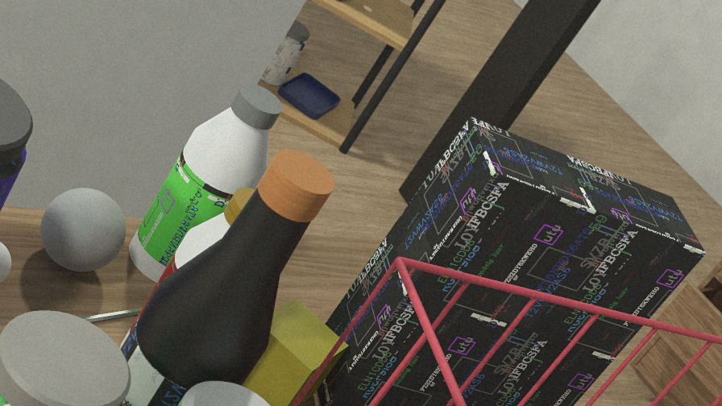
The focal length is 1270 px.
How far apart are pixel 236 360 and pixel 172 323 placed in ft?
0.112

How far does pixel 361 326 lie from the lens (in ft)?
2.652

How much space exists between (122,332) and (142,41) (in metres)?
0.497

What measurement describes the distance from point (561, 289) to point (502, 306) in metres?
0.038

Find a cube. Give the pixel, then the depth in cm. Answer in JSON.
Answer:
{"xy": [293, 355], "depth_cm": 77.2}

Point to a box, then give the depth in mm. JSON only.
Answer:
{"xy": [520, 240], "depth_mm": 760}

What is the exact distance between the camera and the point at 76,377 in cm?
52.6

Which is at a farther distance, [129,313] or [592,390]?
[592,390]

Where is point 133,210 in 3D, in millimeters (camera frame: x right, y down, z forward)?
(-247, 8, 1372)

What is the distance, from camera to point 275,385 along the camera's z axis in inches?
30.86

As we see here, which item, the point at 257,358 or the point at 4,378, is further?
the point at 257,358

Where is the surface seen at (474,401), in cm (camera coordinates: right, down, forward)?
(7.5, 13.2, 84.3)

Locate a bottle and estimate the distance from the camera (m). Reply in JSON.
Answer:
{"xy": [207, 176], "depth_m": 0.793}

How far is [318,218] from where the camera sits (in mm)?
2551

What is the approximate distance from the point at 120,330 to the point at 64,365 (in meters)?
0.254

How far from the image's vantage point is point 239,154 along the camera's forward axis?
31.09 inches

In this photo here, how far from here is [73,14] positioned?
115.6 centimetres

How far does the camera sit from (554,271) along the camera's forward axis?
78.2 centimetres

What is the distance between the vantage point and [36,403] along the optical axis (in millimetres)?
509

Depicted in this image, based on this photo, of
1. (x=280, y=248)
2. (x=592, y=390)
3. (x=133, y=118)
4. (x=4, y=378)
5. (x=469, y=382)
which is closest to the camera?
(x=4, y=378)
